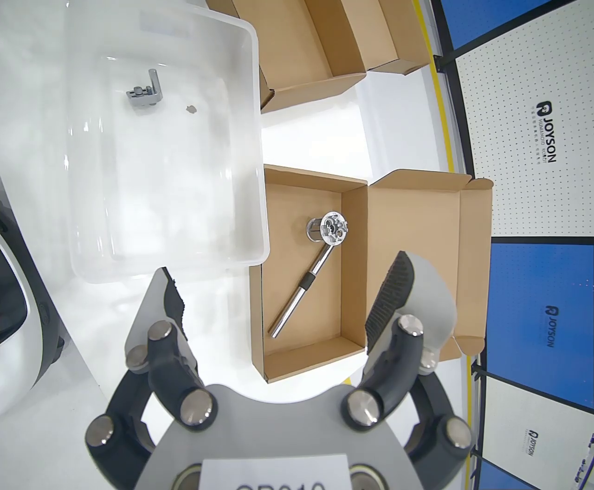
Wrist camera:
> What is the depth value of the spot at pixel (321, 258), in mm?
Around 422mm.
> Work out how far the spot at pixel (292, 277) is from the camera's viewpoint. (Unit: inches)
I'd say 16in.
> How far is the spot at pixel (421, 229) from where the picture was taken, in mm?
The depth is 423mm.
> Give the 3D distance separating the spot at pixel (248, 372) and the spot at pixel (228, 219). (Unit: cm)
It's about 26cm.
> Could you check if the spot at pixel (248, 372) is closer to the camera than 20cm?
nope
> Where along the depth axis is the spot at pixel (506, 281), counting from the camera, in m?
The spot at pixel (506, 281) sits about 1.74m away.
